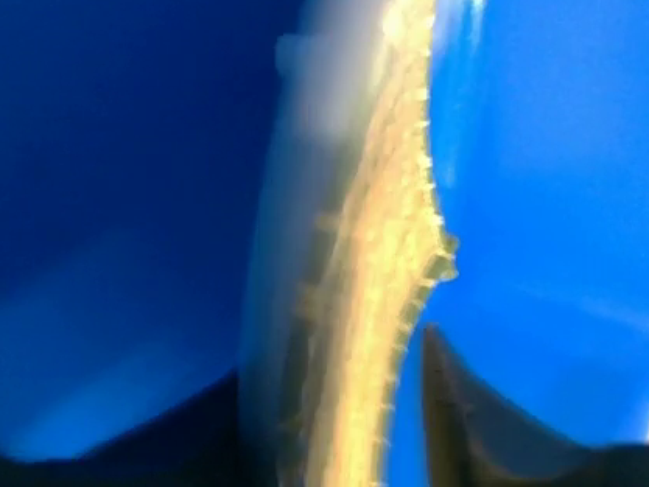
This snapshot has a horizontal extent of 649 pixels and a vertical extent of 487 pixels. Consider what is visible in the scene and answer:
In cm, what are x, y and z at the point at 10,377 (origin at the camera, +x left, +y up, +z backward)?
(6.6, -2.8, -13.5)

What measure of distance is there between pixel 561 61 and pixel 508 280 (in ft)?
0.411

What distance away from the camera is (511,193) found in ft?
1.051

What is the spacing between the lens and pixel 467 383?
9.9 cm

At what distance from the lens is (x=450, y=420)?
0.084m

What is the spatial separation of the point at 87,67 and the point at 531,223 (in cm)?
25.2

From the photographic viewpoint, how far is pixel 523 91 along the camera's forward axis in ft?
0.959

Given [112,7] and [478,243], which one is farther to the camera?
[478,243]

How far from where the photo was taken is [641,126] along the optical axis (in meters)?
0.274

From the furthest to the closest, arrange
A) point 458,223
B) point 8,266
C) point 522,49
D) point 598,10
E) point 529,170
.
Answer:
point 458,223, point 529,170, point 522,49, point 598,10, point 8,266

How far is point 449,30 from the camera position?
0.283 metres

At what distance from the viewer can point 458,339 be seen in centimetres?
33.6

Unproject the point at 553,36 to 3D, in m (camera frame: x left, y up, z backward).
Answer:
(-0.105, 0.096, -0.275)

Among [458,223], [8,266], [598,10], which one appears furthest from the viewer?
[458,223]

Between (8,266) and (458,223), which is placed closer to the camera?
(8,266)

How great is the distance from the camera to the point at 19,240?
0.128m

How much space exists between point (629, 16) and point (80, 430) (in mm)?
262

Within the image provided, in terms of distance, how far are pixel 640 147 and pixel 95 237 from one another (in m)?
0.248

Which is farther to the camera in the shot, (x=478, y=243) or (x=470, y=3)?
(x=478, y=243)

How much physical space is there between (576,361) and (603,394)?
0.074 ft

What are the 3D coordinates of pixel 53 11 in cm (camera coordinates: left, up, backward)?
(5.1, 4.4, -12.0)

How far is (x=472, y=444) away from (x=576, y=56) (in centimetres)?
24.9

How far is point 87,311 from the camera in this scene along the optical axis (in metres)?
0.145
